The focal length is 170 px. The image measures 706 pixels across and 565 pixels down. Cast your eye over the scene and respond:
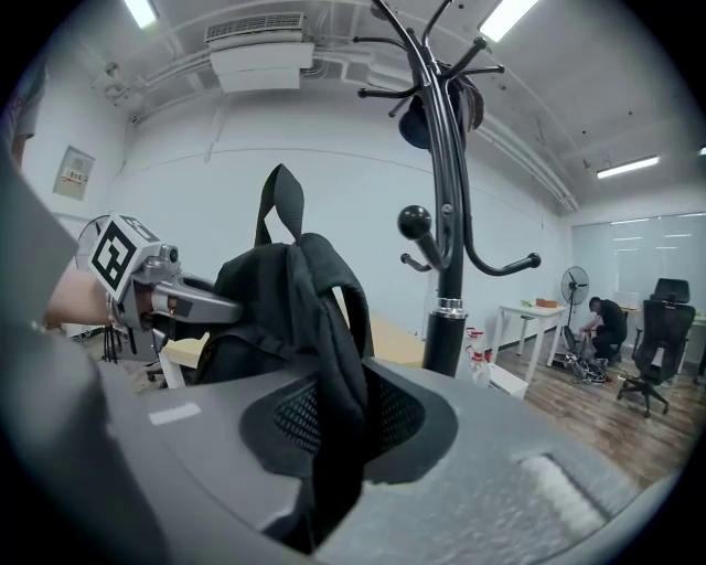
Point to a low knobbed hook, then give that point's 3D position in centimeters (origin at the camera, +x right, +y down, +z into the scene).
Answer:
(415, 220), at (3.5, -3.3, 8.9)

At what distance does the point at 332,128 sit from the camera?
50.43 inches

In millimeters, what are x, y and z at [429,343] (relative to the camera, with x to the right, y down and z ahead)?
(98, 85, 197)

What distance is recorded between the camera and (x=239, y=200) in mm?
1182

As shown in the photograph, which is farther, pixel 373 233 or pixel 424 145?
pixel 373 233

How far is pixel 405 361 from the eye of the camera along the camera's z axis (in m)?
0.49

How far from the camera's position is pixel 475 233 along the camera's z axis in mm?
1632

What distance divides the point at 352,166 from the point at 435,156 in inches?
56.80

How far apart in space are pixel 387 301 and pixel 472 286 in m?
1.06

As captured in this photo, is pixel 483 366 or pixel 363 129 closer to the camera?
pixel 483 366

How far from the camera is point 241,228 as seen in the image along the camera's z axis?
1203 mm

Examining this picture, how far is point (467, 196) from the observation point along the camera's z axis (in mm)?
183

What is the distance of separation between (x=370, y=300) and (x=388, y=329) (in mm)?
655

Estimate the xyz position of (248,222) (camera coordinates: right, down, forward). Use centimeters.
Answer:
(-88.4, -47.0, 121.3)

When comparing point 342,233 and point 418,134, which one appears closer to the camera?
point 418,134

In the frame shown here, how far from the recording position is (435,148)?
0.19m

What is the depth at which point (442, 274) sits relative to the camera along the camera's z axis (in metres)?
0.19

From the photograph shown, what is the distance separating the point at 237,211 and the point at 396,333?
1517 mm
